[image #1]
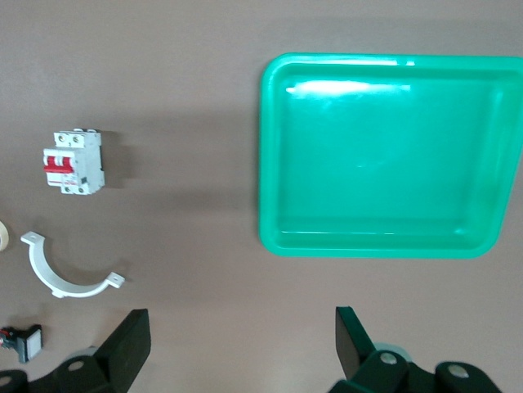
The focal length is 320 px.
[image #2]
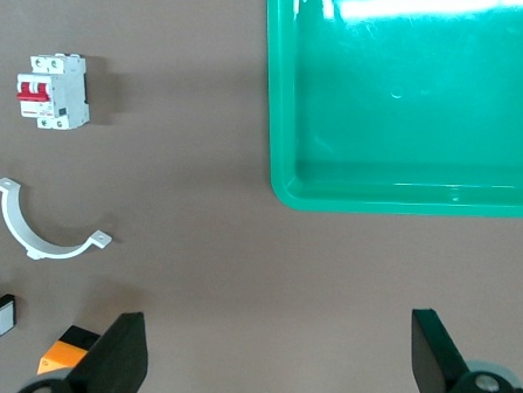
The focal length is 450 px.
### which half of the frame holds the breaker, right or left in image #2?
left

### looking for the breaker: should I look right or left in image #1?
left

